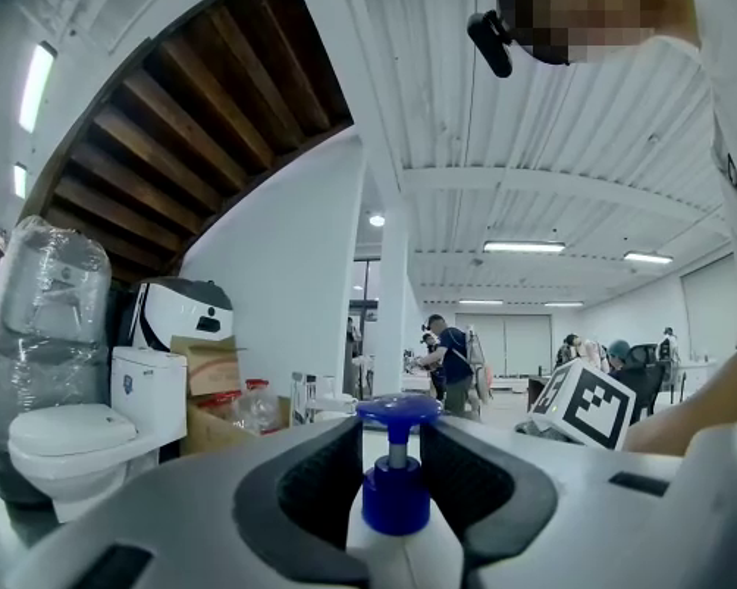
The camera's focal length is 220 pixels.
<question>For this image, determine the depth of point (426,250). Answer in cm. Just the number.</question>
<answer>378.0</answer>
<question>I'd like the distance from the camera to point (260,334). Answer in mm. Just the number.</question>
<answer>1349</answer>
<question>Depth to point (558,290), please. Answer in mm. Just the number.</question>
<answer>3901</answer>
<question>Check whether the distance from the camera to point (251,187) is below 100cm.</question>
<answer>Nope</answer>
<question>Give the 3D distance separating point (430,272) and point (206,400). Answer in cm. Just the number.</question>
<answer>407.9</answer>
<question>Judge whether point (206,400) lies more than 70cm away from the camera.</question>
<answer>Yep</answer>
